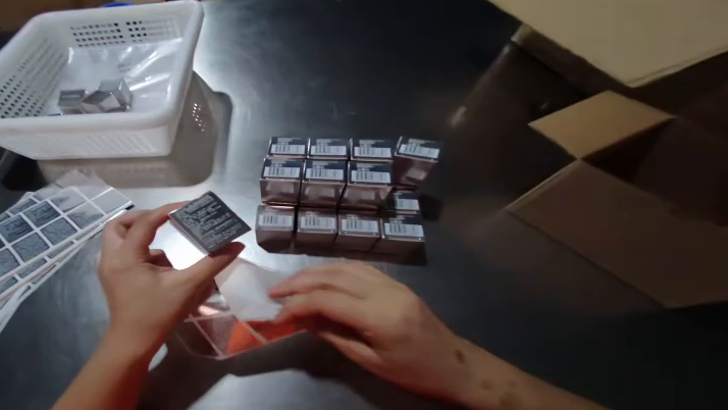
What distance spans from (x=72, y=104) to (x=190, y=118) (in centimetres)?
19.4

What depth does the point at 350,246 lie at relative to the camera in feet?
1.205

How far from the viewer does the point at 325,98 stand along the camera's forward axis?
29.21 inches

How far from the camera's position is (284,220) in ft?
1.103

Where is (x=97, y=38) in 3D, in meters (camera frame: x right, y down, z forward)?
(-0.476, -0.426, 0.493)

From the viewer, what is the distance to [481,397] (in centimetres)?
21.9

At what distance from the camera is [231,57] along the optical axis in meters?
0.715

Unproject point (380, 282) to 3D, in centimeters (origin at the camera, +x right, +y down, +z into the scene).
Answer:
(1.0, 6.5, 22.0)

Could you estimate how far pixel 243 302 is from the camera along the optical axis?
8.52 inches

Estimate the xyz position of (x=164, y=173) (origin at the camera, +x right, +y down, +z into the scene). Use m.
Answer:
(-0.275, -0.065, 0.407)

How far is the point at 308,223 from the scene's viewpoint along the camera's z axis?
1.112ft

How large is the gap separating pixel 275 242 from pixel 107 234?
18.7cm

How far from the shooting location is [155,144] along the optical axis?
1.265ft

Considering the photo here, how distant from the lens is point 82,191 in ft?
1.149

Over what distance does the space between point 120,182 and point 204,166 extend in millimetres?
127
